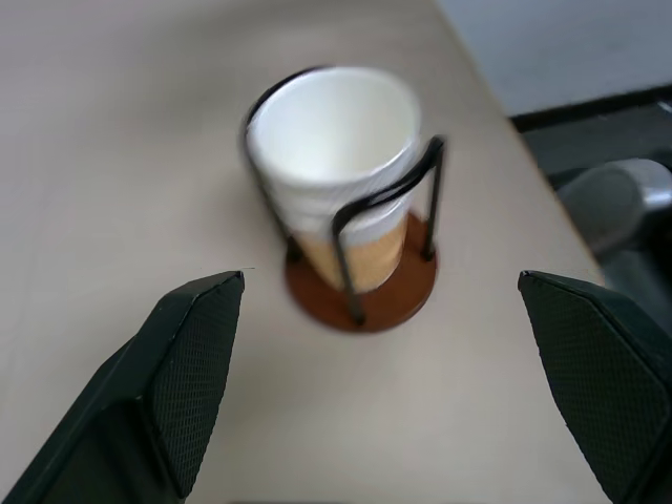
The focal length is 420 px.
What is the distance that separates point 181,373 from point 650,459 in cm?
7.3

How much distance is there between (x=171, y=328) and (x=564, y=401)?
0.076m

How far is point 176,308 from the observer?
7.3 centimetres

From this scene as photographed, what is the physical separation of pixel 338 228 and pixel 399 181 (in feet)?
0.108

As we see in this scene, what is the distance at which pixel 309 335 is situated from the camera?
0.860 ft

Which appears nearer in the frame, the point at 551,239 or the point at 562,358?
the point at 562,358

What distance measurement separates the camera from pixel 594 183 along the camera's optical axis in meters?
0.414

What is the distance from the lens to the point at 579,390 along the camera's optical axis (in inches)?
3.04

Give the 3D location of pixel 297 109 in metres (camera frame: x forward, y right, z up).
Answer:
(0.193, -0.018, 0.067)

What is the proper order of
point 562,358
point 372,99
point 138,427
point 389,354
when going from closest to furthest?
point 138,427
point 562,358
point 372,99
point 389,354

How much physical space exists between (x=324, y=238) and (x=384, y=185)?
43 mm

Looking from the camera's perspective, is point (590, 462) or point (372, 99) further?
point (372, 99)

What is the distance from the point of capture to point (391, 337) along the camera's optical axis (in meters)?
0.257

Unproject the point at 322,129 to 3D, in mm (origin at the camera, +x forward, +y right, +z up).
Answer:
(194, -6, 58)

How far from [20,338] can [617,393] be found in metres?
0.358

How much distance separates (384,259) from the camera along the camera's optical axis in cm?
23.3

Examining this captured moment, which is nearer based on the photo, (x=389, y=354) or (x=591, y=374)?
(x=591, y=374)

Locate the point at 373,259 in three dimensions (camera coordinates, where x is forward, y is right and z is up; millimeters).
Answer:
(224, 20, -3)

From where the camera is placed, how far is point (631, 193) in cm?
38.1

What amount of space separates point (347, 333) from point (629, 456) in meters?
0.203

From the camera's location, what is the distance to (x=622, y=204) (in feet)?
1.283

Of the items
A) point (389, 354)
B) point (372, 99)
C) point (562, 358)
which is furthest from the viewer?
point (389, 354)

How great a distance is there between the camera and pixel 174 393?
65mm
